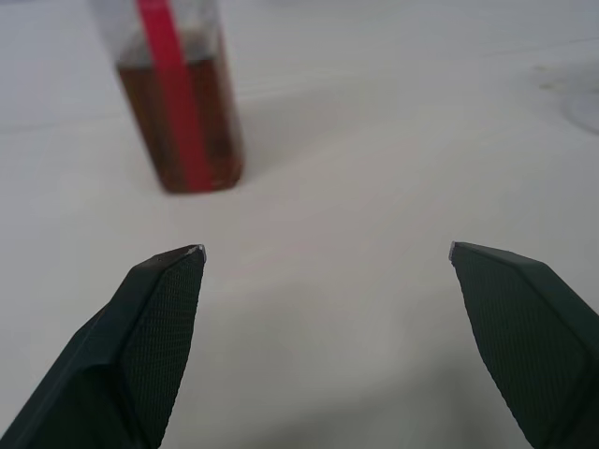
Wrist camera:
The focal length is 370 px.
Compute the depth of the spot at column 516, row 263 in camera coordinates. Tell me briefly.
About 77 millimetres from the camera.
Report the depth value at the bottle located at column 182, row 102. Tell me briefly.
Roughly 174 millimetres.
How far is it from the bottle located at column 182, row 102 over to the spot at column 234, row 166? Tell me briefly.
I'd say 45 millimetres.
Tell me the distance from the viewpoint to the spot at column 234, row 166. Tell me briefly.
Close to 207 millimetres.
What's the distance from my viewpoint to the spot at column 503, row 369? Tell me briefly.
I'd say 78 millimetres.
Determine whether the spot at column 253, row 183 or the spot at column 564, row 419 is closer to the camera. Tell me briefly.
The closer one is the spot at column 564, row 419.
